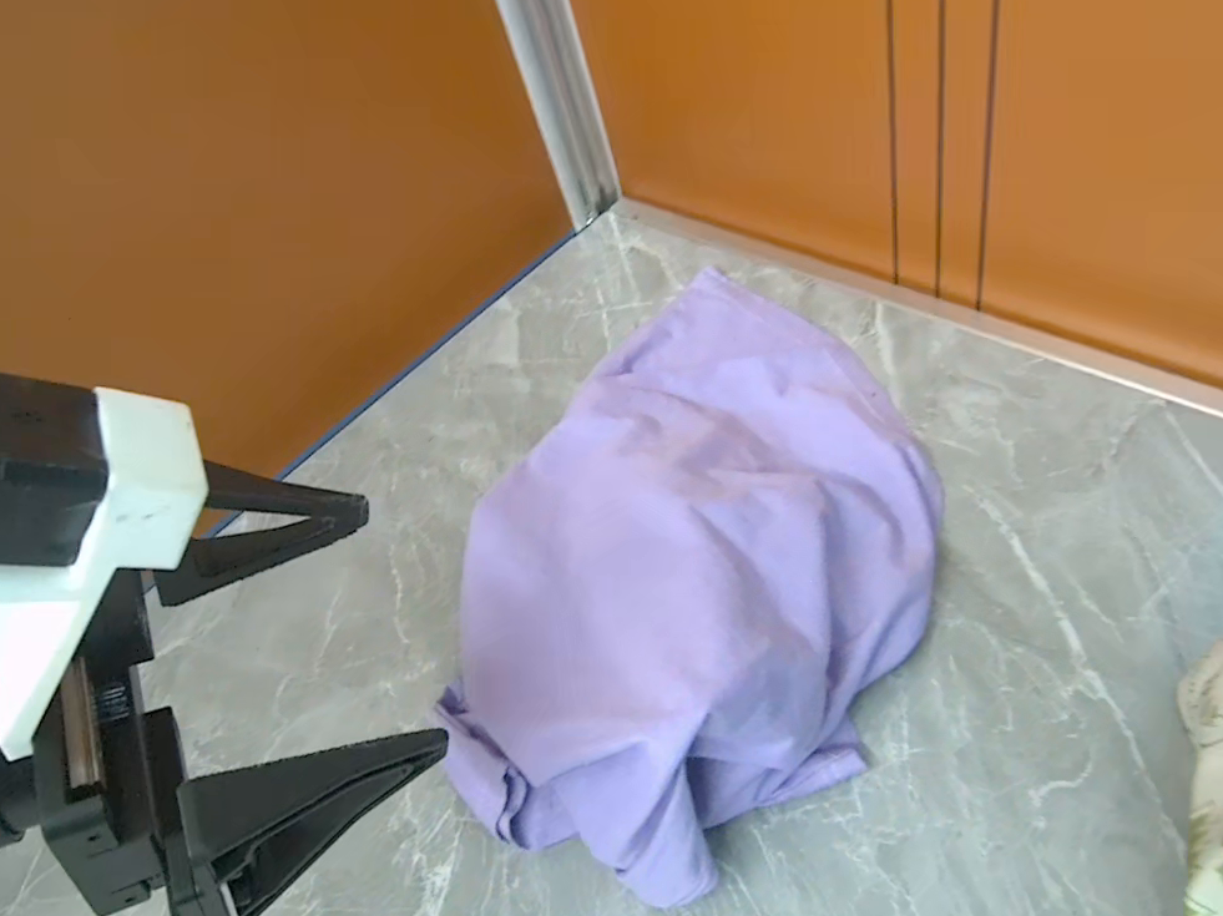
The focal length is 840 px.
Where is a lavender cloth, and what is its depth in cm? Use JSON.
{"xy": [703, 540], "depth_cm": 43.8}
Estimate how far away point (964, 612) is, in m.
0.473
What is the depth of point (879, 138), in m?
0.612
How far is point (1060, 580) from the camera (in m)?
0.471
